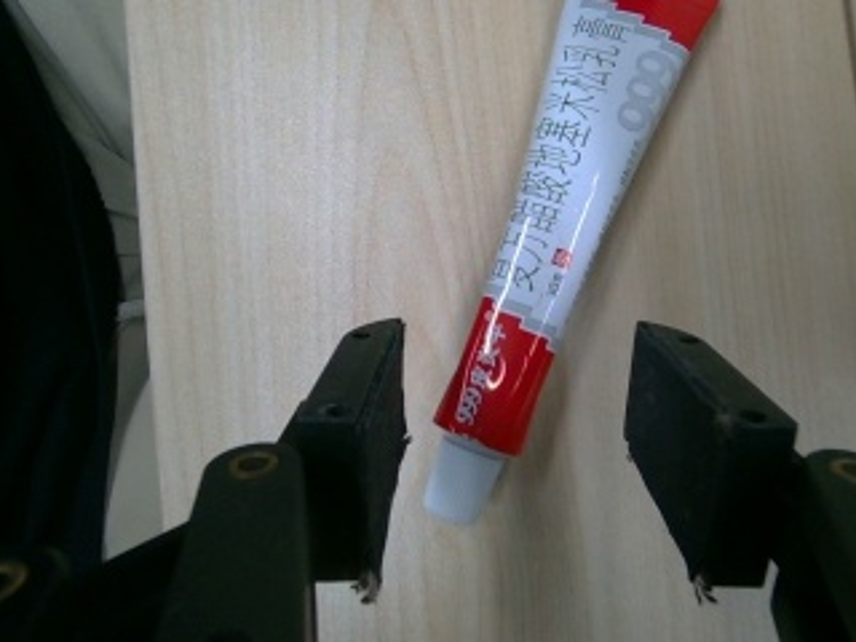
At what distance from the camera does the tube appear?
(A) 0.19m (B) 0.13m
=> (B) 0.13m
What's the length of the vector from the white lid located at (466, 472) to the tube located at (627, 38)?
(A) 0.02m (B) 0.10m (C) 0.05m (D) 0.21m
=> (B) 0.10m
